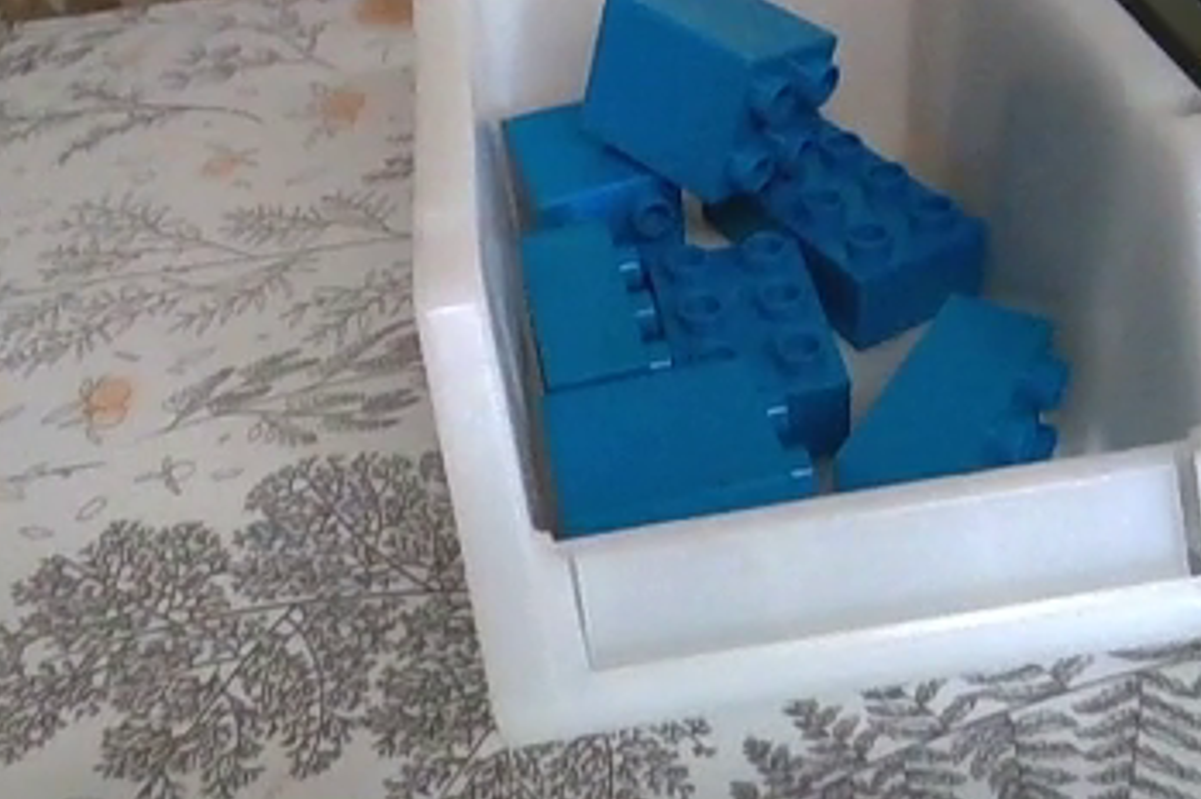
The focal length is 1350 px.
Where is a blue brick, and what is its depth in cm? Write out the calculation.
Pixel: (710, 77)
Edge pixels: (599, 33), (802, 134)
Size in pixels = √((802 − 599)² + (134 − 33)²) = 227 px
Actual size ≈ 4.8 cm
Depth = focal length × actual size ÷ size in pixels = 1350 × 4.8 ÷ 227 = 28.5 cm
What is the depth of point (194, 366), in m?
0.32
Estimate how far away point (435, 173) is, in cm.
21.8
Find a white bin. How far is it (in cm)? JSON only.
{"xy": [992, 60], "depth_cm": 26.1}
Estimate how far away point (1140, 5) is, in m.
0.22
